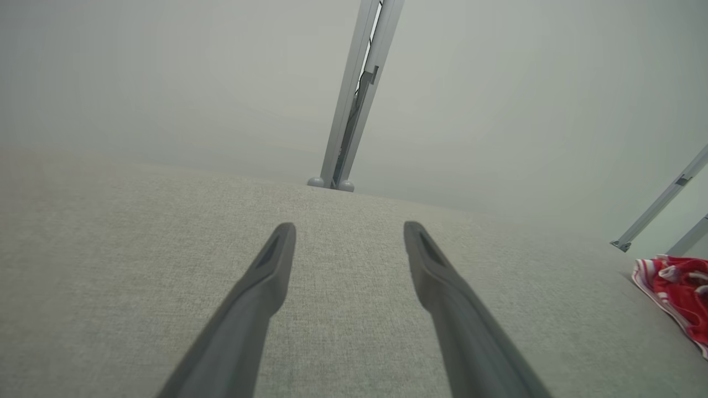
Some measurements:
From the lens, the spot at 272,24 is about 46.7cm away.
Between the spot at 588,265 and the spot at 520,135, the lens is nearest to the spot at 588,265.
Measured in 3D, the distance from the spot at 363,130 to the spot at 485,260 is 41.4cm.
